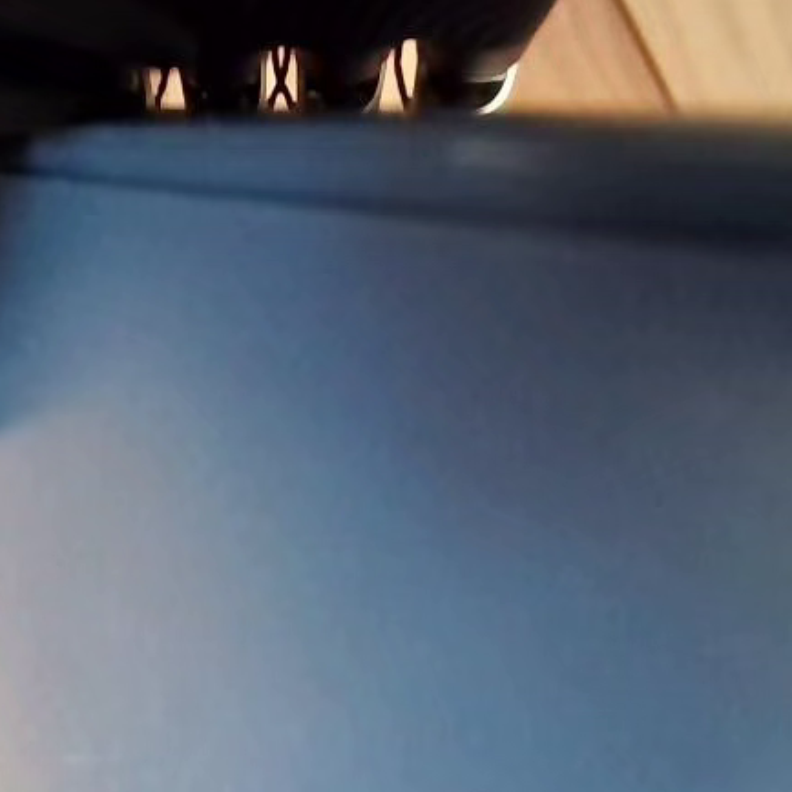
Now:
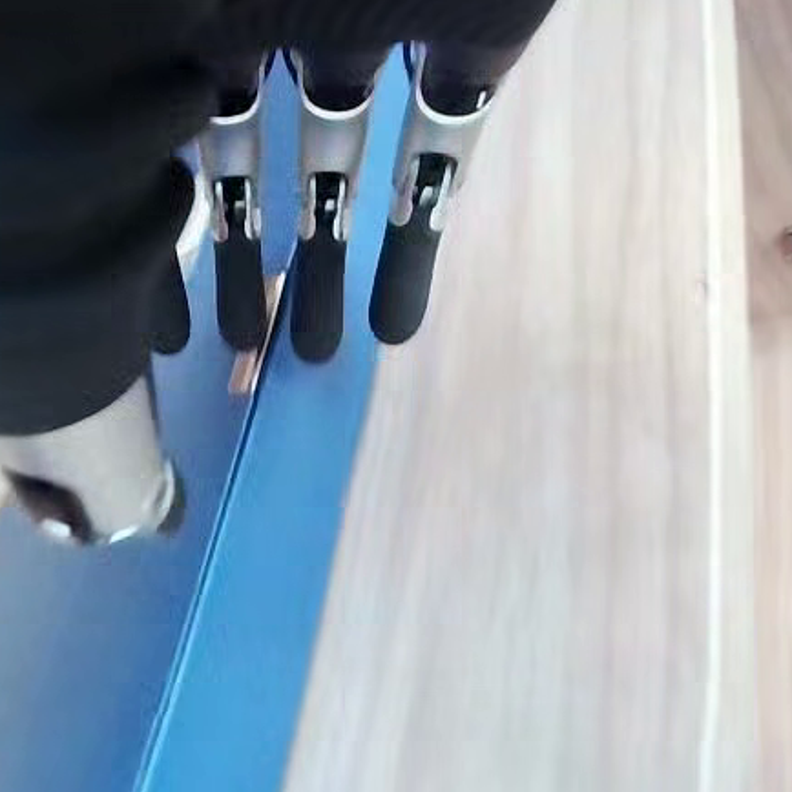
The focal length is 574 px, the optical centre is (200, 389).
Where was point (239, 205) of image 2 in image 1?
moved
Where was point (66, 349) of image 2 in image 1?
on the gripper
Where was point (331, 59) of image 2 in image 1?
on the gripper
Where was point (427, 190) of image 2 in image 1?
moved
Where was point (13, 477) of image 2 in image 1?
on the gripper
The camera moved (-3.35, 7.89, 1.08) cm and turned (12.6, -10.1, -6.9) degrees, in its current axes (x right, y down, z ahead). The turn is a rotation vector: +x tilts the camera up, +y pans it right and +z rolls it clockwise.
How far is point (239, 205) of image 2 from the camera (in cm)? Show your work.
Match in image 1: it moved, so can't triangulate
Estimated depth ≈ 12.6 cm
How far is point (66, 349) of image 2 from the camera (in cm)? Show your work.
Match in image 1: it moves with the camera, so can't triangulate
Estimated depth ≈ 6.2 cm
